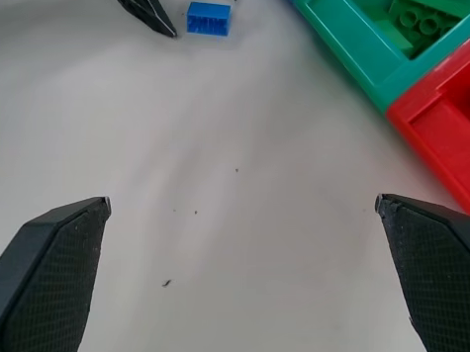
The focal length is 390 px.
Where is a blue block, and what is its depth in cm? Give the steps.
Position in the image: (209, 19)
Opposite edges: (187, 17), (229, 20)
Span in pixels = √((229 − 187)² + (20 − 17)²) = 42 px
Real span ≈ 3.2 cm
Distance = focal length × real span ÷ span in pixels = 390 × 3.2 ÷ 42 = 29.7 cm
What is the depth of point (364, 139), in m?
0.239
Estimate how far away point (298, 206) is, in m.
0.211
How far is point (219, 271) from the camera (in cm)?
18.8
